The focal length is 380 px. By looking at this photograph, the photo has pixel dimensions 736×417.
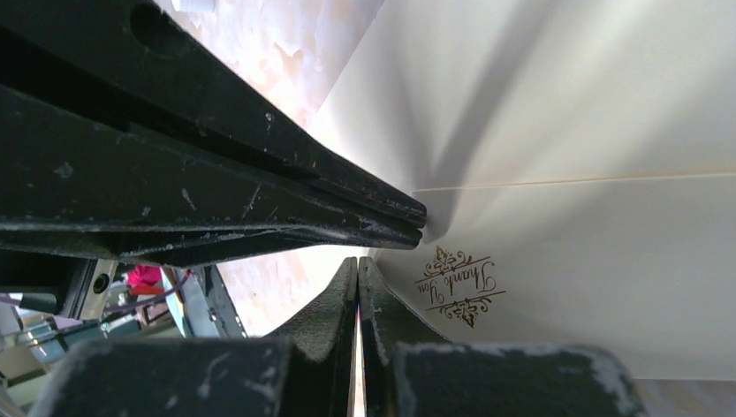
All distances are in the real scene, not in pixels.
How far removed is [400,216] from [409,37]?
5.0 cm

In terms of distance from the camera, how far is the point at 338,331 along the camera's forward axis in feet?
0.26

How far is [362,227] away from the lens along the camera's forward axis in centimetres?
9.6

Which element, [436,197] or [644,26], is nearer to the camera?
[644,26]

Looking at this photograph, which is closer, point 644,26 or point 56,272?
point 644,26

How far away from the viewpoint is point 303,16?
150 mm

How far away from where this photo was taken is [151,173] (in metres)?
0.06

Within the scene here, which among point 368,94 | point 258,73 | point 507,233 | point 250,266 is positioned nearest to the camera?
point 507,233

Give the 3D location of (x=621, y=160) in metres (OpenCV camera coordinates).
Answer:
(0.047, -0.009, 0.070)

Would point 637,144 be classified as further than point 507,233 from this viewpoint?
No

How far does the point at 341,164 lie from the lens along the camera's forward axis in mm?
91

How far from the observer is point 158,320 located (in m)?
2.86

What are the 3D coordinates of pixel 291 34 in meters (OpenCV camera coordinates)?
(-0.032, -0.073, 0.162)

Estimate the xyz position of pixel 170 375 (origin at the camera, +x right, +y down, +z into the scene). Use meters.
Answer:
(-0.016, 0.014, 0.032)

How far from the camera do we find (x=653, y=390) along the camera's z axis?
0.247ft

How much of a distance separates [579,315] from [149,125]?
96 mm

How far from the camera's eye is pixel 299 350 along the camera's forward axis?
0.04 metres

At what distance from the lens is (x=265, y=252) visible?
0.386 ft

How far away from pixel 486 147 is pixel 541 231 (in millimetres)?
24

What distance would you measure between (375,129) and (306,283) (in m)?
0.12

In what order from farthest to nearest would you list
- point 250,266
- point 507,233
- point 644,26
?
point 250,266 → point 507,233 → point 644,26

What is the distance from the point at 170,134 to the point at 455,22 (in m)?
0.07
